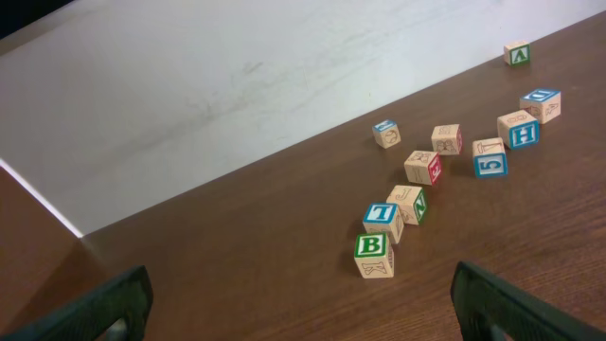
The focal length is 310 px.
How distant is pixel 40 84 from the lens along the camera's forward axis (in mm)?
544

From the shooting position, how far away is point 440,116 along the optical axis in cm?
49.5

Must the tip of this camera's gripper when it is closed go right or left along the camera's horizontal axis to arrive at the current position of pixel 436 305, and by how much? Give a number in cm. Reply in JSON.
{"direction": "right", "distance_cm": 10.9}

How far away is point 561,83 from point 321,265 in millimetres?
430

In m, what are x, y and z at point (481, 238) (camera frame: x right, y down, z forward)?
(0.165, 0.062, 0.284)

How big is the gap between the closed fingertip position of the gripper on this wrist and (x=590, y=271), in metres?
0.253

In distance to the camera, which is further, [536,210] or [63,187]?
[63,187]

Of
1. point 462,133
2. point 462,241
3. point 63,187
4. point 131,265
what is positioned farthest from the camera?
point 63,187

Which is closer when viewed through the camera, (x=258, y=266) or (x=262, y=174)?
(x=258, y=266)

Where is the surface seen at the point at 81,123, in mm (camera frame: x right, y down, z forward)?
(-424, -91, 581)

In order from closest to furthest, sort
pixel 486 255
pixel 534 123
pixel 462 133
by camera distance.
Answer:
pixel 486 255 → pixel 534 123 → pixel 462 133

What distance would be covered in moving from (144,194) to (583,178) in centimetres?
72.1

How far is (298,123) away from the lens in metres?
0.620

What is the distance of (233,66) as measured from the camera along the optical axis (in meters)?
0.557

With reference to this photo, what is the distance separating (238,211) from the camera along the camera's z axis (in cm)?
50.8

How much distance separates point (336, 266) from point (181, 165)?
44.1 cm

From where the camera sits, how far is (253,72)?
1.852 feet

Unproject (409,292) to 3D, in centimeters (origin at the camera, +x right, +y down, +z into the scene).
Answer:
(9.3, 10.7, 27.0)

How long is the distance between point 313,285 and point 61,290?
490mm

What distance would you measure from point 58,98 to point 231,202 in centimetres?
37.3

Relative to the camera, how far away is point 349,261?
0.325m

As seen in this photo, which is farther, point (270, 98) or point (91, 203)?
point (91, 203)

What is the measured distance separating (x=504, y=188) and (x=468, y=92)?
0.267 m

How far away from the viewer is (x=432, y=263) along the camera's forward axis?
28.4 centimetres

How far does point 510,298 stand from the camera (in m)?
0.070

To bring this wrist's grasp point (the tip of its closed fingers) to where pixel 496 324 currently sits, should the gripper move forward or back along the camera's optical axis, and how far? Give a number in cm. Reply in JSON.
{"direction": "back", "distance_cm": 2.0}

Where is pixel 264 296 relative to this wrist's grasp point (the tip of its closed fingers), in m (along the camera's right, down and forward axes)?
(-0.042, 0.102, 0.238)
